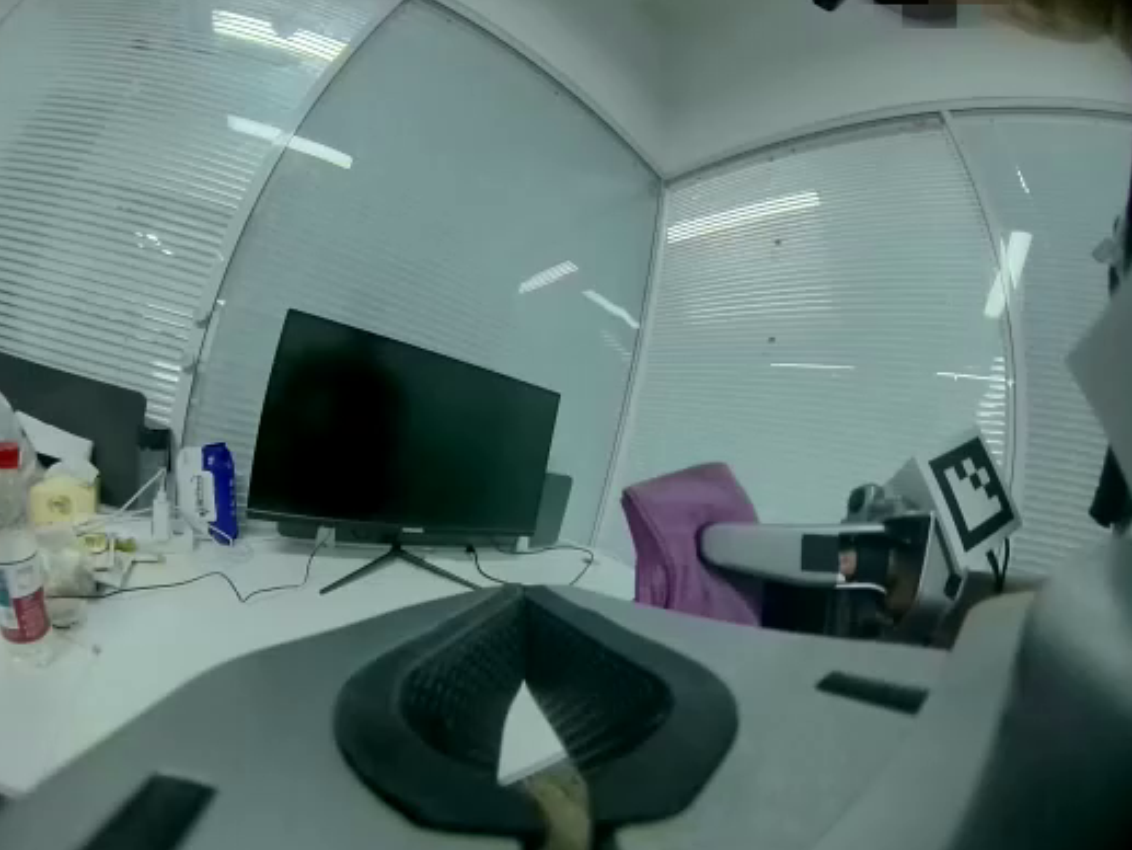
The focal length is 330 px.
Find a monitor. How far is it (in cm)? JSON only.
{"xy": [406, 426], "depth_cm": 61.5}
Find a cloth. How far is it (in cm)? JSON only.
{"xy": [684, 531], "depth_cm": 18.1}
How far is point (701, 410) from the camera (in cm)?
101.6
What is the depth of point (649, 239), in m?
1.24
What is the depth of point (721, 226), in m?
1.03
